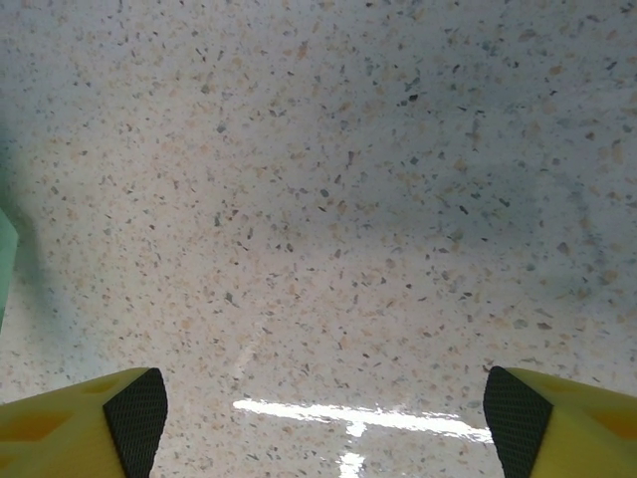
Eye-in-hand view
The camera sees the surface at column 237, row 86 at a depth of 15.0 cm.
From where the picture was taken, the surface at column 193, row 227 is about 16.3 cm away.
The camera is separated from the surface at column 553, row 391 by 7.4 cm.
